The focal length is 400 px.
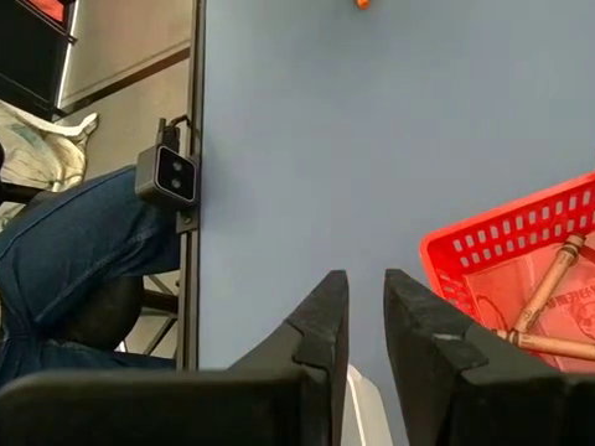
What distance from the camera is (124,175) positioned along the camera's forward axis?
69.5 cm

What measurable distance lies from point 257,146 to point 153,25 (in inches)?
82.30

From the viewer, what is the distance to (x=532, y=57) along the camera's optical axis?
280 mm

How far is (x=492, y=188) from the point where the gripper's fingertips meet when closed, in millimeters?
197

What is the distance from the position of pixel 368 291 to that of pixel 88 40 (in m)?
2.66

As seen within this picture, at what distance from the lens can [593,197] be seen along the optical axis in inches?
7.81

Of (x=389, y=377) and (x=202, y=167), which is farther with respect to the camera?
(x=202, y=167)

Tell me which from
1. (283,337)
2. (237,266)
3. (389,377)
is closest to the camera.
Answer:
(283,337)

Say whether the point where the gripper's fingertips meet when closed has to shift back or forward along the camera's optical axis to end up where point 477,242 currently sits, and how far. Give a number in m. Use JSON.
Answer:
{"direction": "forward", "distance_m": 0.115}

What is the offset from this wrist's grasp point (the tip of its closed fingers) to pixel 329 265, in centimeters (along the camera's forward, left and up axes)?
(19.4, -0.6, -1.4)

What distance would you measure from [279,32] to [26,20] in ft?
7.76

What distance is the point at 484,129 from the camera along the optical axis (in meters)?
0.28

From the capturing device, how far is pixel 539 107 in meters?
0.27

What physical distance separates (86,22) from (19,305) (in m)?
2.33

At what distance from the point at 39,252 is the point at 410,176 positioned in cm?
64.5

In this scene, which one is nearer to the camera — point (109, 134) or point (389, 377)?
point (389, 377)

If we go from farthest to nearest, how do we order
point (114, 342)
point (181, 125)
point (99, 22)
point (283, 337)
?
point (99, 22)
point (114, 342)
point (181, 125)
point (283, 337)

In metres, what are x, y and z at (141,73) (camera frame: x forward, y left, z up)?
(2.000, 0.748, 0.725)

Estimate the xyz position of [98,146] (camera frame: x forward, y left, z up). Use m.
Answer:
(1.949, 0.926, 0.358)

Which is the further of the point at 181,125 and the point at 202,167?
the point at 181,125

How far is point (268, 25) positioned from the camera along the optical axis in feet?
1.42

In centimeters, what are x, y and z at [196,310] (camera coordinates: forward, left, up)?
(34.2, 8.3, -7.3)

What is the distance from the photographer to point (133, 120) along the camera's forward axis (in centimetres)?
189.2

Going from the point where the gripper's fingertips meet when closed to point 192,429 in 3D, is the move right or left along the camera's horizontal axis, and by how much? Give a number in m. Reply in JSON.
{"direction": "left", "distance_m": 0.028}

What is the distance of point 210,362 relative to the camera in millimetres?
322

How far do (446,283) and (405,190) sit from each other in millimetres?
96

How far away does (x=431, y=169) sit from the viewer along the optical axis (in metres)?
0.29
